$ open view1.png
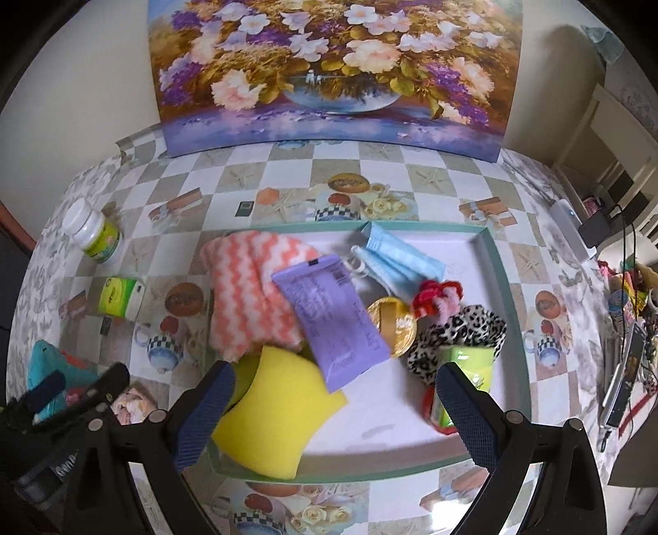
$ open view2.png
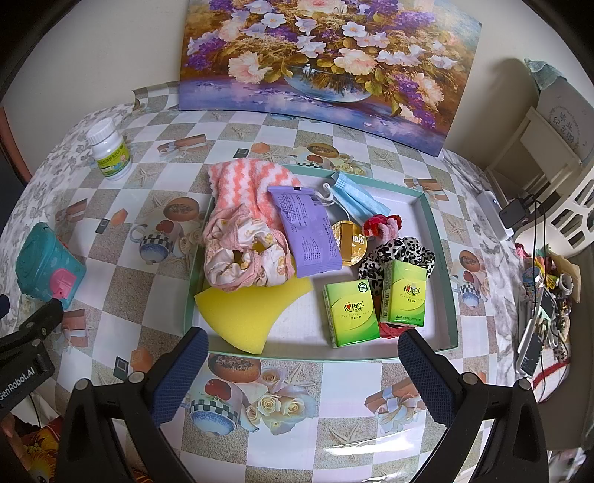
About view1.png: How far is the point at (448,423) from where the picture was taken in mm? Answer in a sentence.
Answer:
The distance between the lens and the point at (448,423) is 160 millimetres.
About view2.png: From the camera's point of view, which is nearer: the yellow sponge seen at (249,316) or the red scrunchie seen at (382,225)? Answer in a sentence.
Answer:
Depth-wise, of the yellow sponge seen at (249,316) and the red scrunchie seen at (382,225), the nearer is the yellow sponge.
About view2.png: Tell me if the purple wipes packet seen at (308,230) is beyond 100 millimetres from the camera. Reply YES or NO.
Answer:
YES
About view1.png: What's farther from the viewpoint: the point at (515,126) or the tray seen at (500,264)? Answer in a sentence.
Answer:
Comparing how far the point at (515,126) and the tray seen at (500,264) are from the camera, the farther is the point at (515,126).
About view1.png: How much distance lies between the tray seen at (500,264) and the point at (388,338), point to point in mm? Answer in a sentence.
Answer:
The segment joining the tray seen at (500,264) and the point at (388,338) has a length of 154 millimetres.
